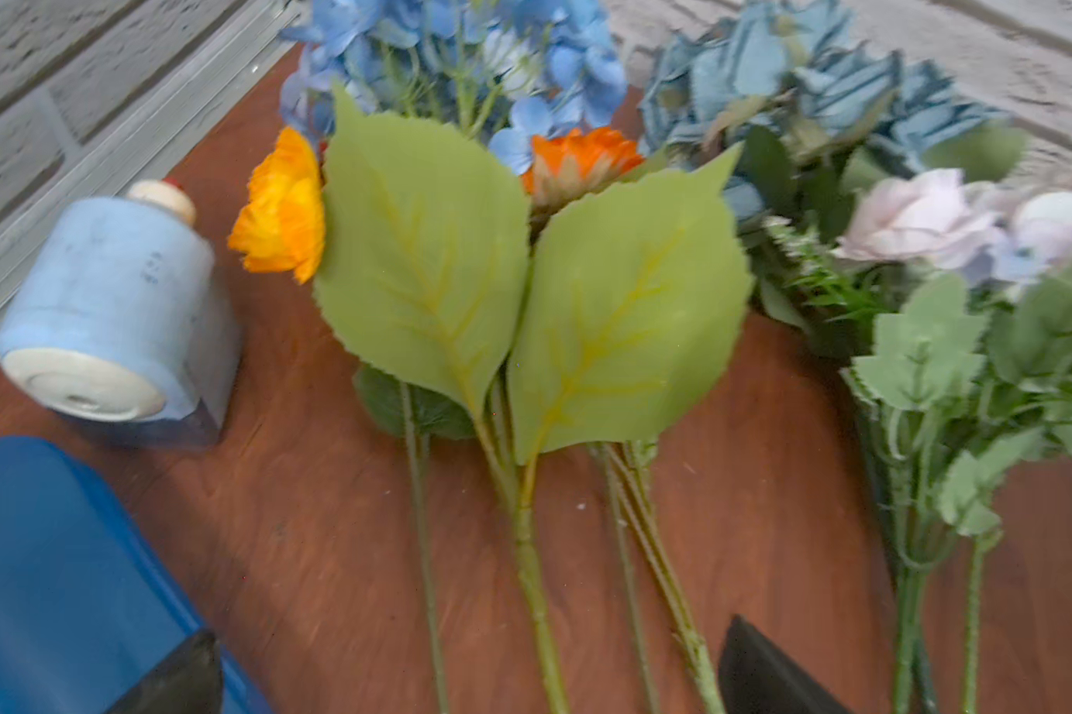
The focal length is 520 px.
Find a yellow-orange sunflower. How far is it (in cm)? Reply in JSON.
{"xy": [277, 235], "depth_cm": 20.6}
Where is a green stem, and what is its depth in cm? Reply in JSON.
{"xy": [417, 442], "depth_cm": 24.9}
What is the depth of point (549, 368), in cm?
21.7
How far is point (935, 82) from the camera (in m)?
0.266
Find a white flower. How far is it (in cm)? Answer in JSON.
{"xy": [918, 220], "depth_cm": 22.4}
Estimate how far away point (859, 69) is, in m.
0.267
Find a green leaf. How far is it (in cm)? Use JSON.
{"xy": [639, 290], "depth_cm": 21.3}
